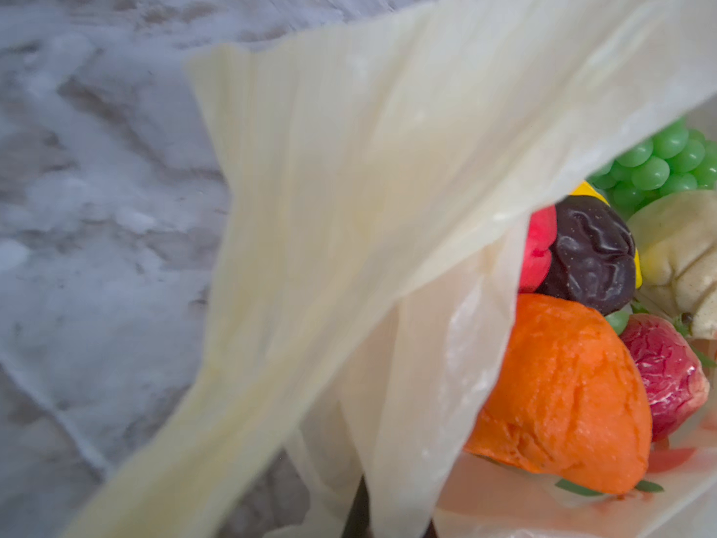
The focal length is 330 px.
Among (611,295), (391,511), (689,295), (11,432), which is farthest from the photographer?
(689,295)

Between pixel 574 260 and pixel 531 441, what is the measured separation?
0.07m

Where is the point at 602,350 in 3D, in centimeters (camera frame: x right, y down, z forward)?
(8.4, 2.6, 10.3)

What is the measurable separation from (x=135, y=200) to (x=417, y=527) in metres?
0.13

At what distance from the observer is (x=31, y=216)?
0.370 ft

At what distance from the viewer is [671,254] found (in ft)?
0.50

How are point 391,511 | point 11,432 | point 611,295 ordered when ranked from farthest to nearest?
point 611,295 → point 11,432 → point 391,511

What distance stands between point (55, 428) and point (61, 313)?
0.03m

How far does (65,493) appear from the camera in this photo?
0.09 m

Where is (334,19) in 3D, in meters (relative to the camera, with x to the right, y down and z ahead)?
(-0.011, -0.123, 0.181)

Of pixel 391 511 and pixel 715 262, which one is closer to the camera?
pixel 391 511

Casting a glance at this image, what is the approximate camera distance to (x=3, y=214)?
0.364ft

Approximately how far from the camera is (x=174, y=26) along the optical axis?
150mm

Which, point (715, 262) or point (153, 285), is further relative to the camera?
point (715, 262)

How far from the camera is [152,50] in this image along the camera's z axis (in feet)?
0.47

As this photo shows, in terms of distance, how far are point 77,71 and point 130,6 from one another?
0.120 ft

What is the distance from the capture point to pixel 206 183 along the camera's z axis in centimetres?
13.3

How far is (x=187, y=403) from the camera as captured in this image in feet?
0.36

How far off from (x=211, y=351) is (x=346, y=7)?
0.594 ft

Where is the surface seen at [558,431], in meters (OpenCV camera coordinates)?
(0.064, 0.049, 0.097)

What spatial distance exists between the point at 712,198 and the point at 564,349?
0.443 feet

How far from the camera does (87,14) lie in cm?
14.0
